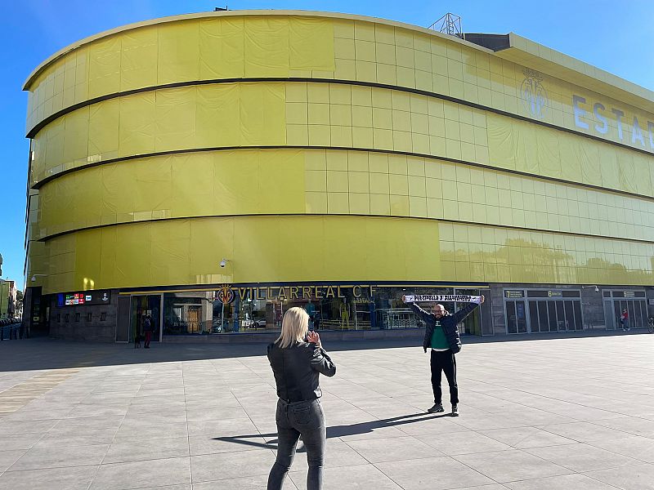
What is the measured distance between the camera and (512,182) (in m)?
36.2

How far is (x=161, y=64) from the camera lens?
3058 centimetres

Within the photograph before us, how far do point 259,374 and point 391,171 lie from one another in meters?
20.0

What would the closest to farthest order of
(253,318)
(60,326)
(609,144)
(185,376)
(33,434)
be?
(33,434), (185,376), (253,318), (60,326), (609,144)

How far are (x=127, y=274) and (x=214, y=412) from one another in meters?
23.7

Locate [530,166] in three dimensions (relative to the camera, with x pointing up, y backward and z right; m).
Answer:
(6.17, -37.12, 15.88)

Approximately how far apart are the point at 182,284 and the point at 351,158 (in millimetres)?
13163

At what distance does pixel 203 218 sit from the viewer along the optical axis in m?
29.4

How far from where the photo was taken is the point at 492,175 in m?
35.3

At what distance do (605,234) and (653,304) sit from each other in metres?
9.55

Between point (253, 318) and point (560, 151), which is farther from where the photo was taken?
point (560, 151)

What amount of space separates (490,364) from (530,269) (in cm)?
2265

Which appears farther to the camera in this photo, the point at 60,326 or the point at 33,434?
the point at 60,326

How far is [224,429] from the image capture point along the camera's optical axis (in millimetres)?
7660

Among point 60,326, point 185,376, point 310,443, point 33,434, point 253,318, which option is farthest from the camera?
point 60,326

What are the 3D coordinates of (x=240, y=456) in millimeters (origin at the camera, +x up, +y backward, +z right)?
(-2746, -6148, -1117)

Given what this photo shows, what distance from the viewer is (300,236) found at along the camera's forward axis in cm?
2945

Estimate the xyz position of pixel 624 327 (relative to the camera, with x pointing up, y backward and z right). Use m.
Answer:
(-6.70, -38.38, 24.08)

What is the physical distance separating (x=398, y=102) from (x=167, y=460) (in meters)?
29.2

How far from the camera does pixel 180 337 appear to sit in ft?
93.8

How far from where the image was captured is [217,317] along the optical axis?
2864cm

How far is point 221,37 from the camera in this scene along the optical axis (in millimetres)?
30203

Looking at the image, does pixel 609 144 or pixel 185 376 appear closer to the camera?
pixel 185 376
